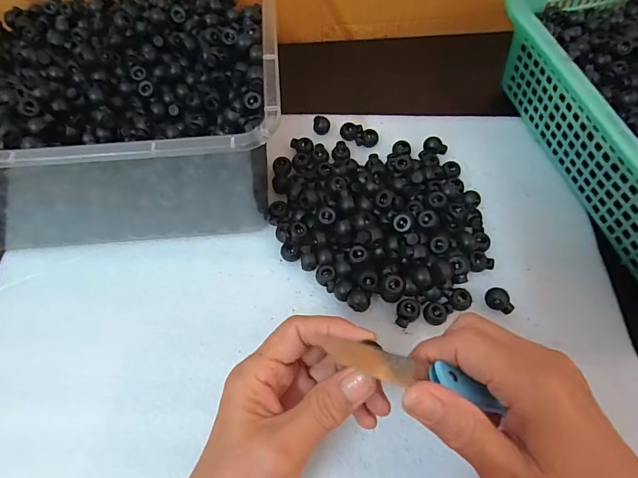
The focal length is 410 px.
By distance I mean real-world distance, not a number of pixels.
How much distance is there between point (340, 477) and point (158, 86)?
369mm

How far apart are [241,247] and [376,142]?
172mm

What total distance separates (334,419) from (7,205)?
0.982 feet

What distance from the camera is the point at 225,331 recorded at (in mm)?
322

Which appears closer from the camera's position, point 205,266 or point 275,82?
point 275,82

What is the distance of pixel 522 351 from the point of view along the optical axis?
204mm

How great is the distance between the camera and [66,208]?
30.3 centimetres

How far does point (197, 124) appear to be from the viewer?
0.353 meters

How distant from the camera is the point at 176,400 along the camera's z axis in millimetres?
299

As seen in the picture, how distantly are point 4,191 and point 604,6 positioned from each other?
58.2 cm

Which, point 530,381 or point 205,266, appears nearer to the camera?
point 530,381

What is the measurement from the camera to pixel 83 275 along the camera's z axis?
345mm

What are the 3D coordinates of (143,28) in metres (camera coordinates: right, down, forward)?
(-0.170, -0.204, 0.394)

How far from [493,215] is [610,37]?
0.206 m

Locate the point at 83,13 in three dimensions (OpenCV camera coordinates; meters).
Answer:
(-0.232, -0.222, 0.400)

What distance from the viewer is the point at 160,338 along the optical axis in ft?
1.057

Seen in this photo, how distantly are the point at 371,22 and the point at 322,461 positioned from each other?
472mm

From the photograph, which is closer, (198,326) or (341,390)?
(341,390)

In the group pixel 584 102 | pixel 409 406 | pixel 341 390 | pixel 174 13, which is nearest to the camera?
pixel 409 406

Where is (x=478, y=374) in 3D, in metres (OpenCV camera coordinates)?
(0.078, 0.067, 0.201)

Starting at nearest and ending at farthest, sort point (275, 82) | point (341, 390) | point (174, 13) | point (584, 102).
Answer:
point (341, 390) < point (275, 82) < point (584, 102) < point (174, 13)

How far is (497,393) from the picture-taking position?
0.640ft

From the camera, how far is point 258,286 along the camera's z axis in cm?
33.8
